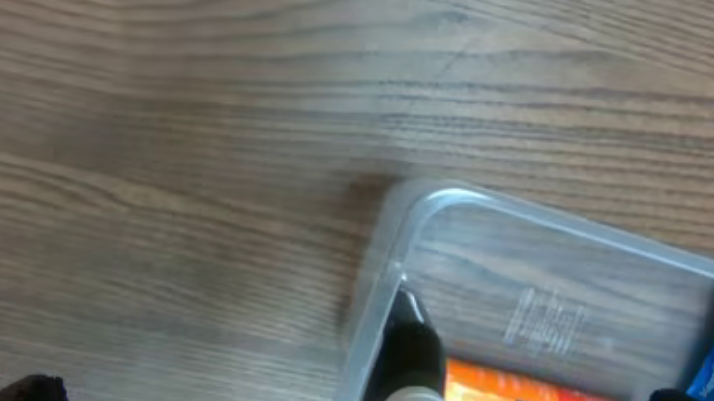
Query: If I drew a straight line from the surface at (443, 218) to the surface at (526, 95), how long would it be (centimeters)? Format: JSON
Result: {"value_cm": 7.9}
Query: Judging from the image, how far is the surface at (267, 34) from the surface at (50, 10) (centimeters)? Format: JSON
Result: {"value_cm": 10.4}
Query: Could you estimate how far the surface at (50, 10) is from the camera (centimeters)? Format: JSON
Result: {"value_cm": 28.8}
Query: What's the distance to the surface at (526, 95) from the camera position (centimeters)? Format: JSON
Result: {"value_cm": 31.8}
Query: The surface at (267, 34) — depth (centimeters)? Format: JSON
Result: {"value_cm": 30.0}
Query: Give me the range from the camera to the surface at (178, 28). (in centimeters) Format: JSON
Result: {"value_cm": 29.5}
